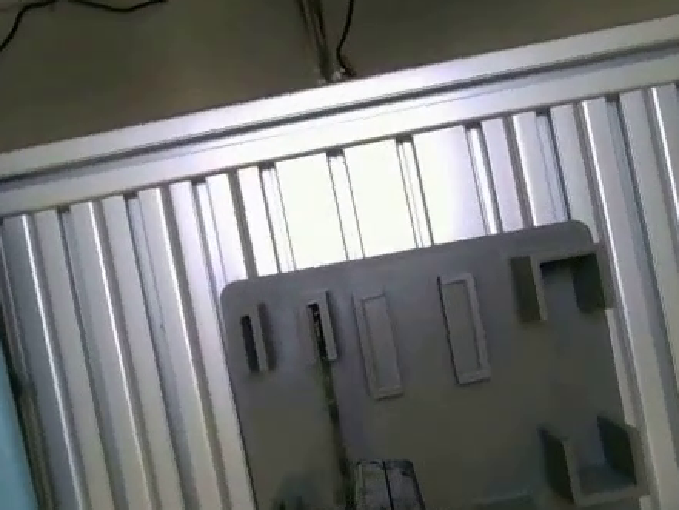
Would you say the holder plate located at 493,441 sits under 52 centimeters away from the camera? yes
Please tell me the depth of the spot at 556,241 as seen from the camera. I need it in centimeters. about 33.2 centimeters
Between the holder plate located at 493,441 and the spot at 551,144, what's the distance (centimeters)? about 17.1 centimeters
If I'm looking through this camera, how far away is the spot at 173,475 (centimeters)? about 33.6 centimeters
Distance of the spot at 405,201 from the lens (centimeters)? about 34.5 centimeters
